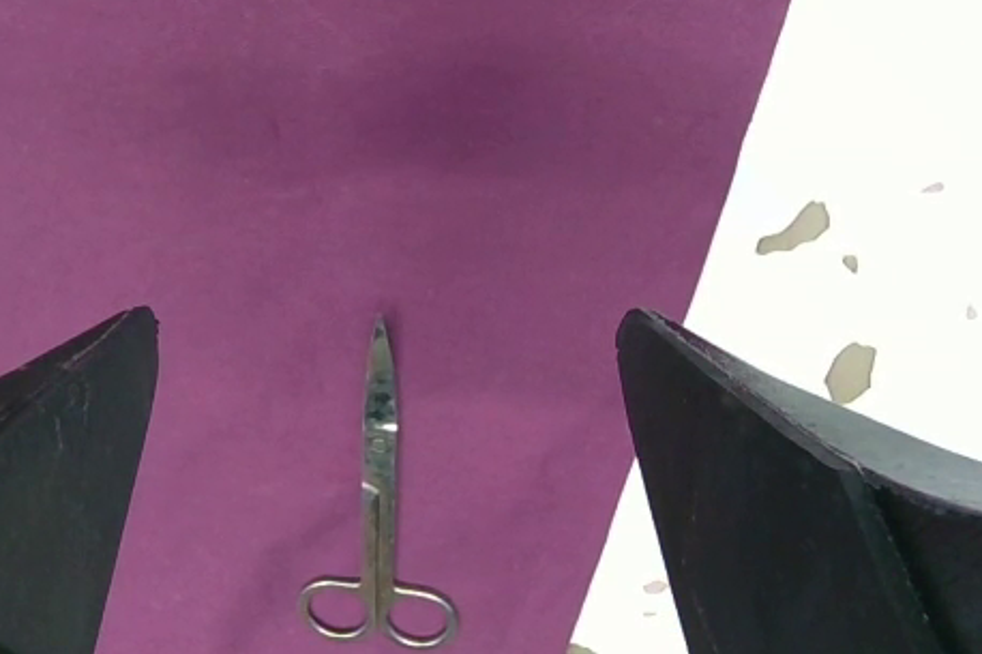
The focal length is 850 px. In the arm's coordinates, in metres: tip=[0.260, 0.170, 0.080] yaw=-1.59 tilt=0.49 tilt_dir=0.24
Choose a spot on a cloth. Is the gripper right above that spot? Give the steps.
Cloth: at (279, 24)
Going straight down, the gripper lands at: (425, 193)
Offset right in the picture ~ -0.035 m
Offset up in the picture ~ 0.041 m
Picture right, in the arm's axes = (cos(yaw), sin(yaw)) = (cos(-1.59), sin(-1.59)) = (-0.019, -1.000)
Picture up, in the arm's axes = (-sin(yaw), cos(yaw)) = (1.000, -0.019)
Move = offset right * picture right + offset up * picture up = -0.035 * (-0.019, -1.000) + 0.041 * (1.000, -0.019) = (0.042, 0.034) m
Goal = tip + move = (0.260, 0.170) + (0.042, 0.034) = (0.302, 0.204) m
Length of the move = sqrt(0.042**2 + 0.034**2) = 0.054 m
Lined up (within 0.02 m)? 0.054 >= 0.02, so no
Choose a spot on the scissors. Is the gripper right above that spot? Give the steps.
Scissors: at (374, 586)
Going straight down, the gripper lands at: (425, 193)
Offset right in the picture ~ -0.015 m
Offset up in the picture ~ -0.140 m
Picture right, in the arm's axes = (cos(yaw), sin(yaw)) = (cos(-1.59), sin(-1.59)) = (-0.019, -1.000)
Picture up, in the arm's axes = (-sin(yaw), cos(yaw)) = (1.000, -0.019)
Move = offset right * picture right + offset up * picture up = -0.015 * (-0.019, -1.000) + (-0.140) * (1.000, -0.019) = (-0.140, 0.018) m
Goal = tip + move = (0.260, 0.170) + (-0.140, 0.018) = (0.120, 0.188) m
Length of the move = sqrt((-0.140)**2 + 0.018**2) = 0.141 m
Lined up (within 0.02 m)? 0.141 >= 0.02, so no
